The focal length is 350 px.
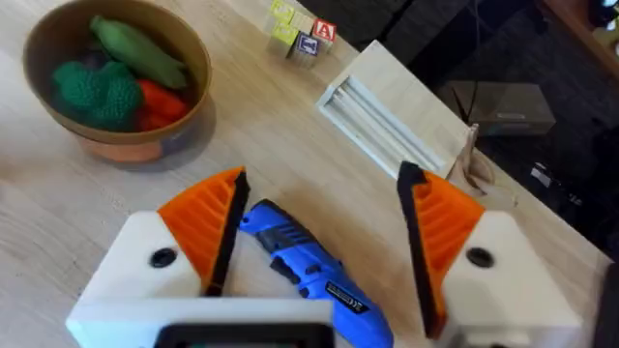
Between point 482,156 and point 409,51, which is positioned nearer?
point 482,156

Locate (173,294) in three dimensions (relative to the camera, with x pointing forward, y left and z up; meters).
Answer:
(0.104, 0.041, -0.037)

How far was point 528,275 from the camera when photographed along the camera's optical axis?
0.109m

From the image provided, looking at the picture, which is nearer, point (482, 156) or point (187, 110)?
point (187, 110)

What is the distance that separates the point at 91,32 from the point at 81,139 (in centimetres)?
11.0

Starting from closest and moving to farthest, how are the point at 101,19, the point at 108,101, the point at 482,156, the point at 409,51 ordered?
the point at 108,101
the point at 101,19
the point at 482,156
the point at 409,51

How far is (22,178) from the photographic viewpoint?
0.339 m

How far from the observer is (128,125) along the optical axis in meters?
0.314

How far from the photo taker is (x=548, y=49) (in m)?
2.262

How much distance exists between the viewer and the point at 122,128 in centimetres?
31.1

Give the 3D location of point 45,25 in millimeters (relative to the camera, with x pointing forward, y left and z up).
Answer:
(298, 226, 121)

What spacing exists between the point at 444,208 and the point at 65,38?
0.354 meters

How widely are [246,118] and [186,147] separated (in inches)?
3.27

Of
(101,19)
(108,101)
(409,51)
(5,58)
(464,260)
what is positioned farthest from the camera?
(409,51)

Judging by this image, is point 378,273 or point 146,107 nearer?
point 146,107

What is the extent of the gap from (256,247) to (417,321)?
0.210m

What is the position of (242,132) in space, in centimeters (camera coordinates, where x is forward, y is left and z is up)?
(43.7, 8.8, 4.5)

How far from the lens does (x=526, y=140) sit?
71.34 inches

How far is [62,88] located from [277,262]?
0.247 m

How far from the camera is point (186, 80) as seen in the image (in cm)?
38.3

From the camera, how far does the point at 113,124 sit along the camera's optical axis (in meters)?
0.302

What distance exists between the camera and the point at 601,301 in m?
0.527

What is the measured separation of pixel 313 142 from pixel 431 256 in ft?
1.152
